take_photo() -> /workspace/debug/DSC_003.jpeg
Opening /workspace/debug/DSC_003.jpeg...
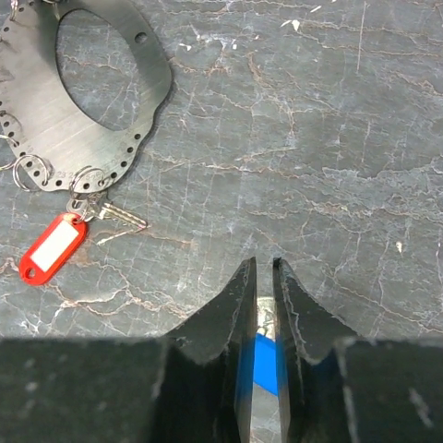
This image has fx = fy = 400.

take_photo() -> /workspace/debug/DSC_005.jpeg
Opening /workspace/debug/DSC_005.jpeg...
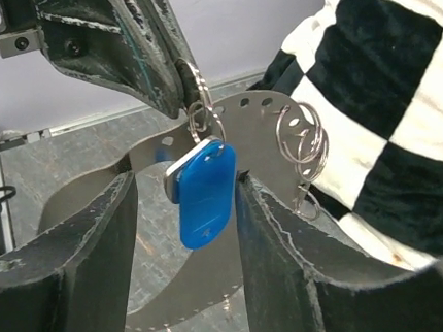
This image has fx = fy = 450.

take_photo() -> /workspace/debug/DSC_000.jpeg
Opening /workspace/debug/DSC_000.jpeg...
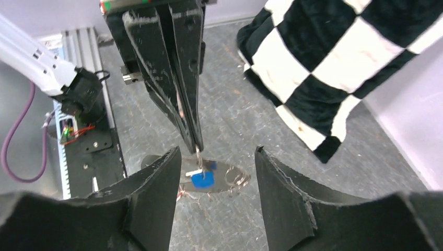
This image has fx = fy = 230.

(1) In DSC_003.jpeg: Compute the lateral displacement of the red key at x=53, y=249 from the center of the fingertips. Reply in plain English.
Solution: For the red key at x=53, y=249: 125 millimetres left.
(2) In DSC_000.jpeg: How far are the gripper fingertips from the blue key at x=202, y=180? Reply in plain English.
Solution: Around 81 millimetres to the blue key at x=202, y=180.
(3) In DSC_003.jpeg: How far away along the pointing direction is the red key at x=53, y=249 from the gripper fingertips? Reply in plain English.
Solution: 54 millimetres.
